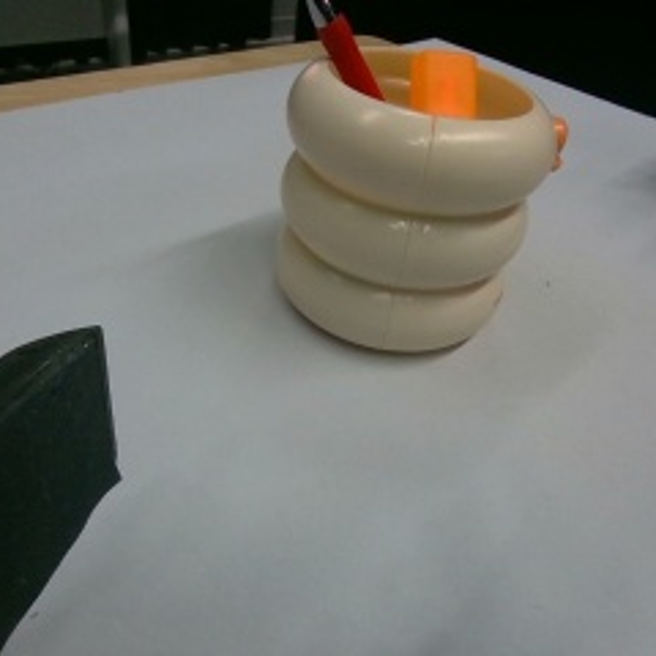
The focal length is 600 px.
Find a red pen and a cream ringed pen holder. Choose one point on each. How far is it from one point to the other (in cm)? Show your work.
Red pen: pixel (337, 34), depth ≈ 21.1 cm
Cream ringed pen holder: pixel (408, 184), depth ≈ 19.7 cm
Offset in the image plane ≈ 6.2 cm
Depth offset = 21.1 − 19.7 = 1.4 cm
Distance = √(offset in the image plane² + depth offset²) = √(6.2² + 1.4²) = 6.4 cm
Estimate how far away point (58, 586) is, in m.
0.159
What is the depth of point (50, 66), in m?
1.989
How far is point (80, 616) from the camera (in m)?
0.154
